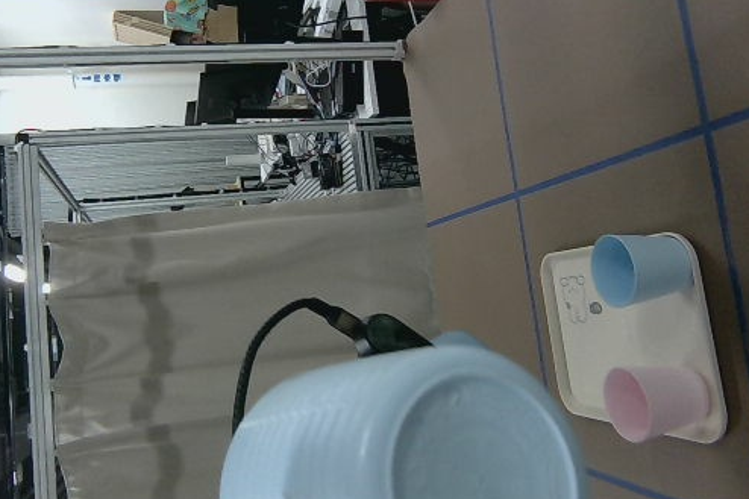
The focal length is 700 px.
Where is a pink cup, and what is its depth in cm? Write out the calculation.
Position in the image: (652, 401)
Endpoints: (656, 367), (656, 436)
Span in pixels = 436 - 367 = 69 px
Real span: about 6.8 cm
Depth = focal length * real span / span in pixels = 700 * 6.8 / 69 = 69.0 cm
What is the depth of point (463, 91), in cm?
125.5
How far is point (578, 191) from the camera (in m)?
0.935
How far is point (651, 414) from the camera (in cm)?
69.7
